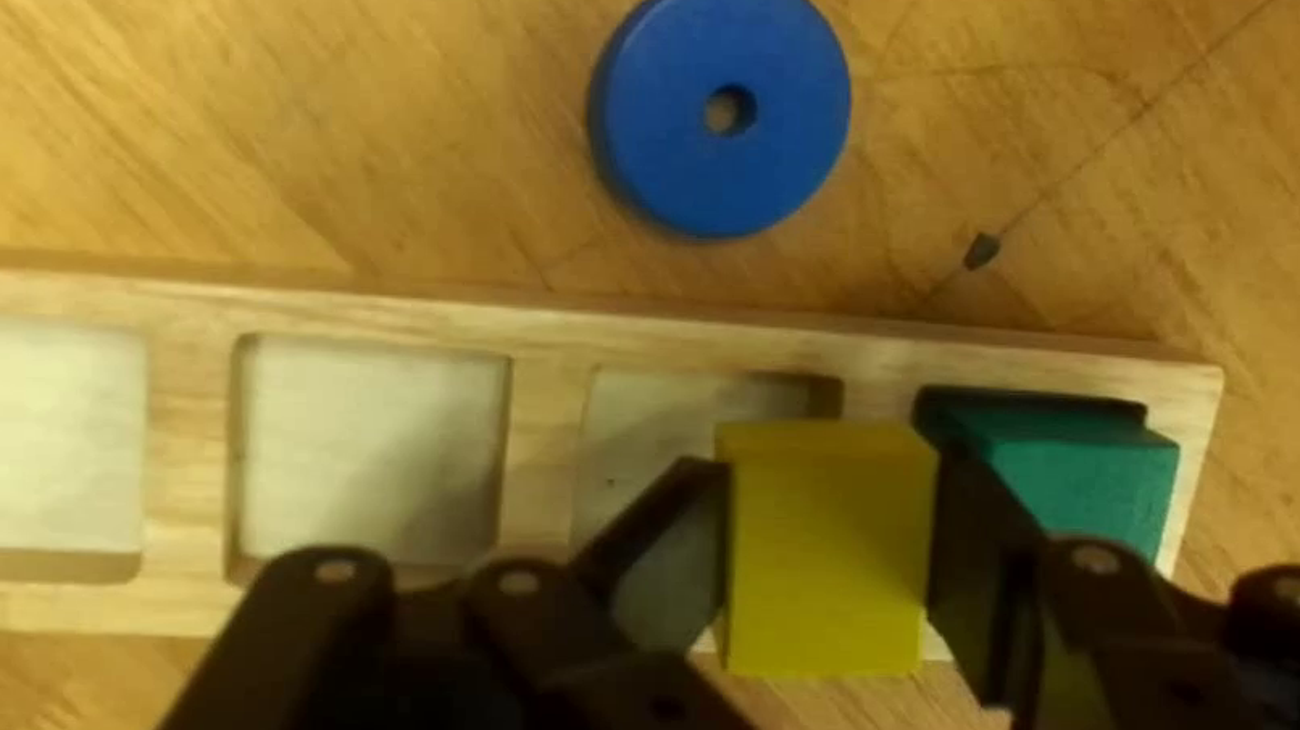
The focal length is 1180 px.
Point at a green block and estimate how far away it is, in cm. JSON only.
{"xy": [1086, 468], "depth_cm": 17.4}
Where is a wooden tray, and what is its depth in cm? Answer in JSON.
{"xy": [336, 306], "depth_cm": 16.4}
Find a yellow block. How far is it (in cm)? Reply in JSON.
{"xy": [828, 572], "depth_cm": 15.5}
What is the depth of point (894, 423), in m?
0.17
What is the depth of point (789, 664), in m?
0.16
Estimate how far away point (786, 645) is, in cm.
15.7
